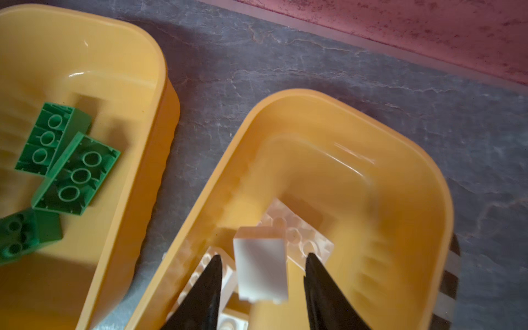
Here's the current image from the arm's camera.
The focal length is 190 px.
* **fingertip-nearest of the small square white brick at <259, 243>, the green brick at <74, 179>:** the small square white brick
